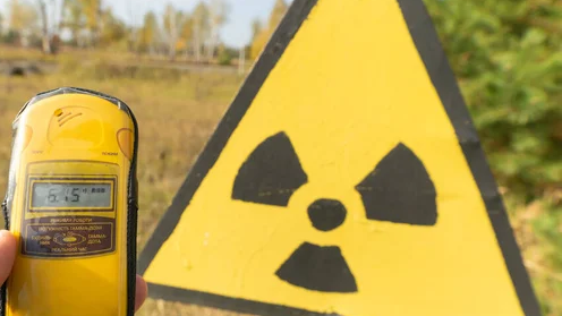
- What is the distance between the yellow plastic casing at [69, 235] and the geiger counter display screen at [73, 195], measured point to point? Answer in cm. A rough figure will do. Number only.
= 2
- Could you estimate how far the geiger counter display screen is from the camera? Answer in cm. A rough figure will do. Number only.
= 23
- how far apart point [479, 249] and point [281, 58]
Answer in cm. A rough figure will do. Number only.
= 14
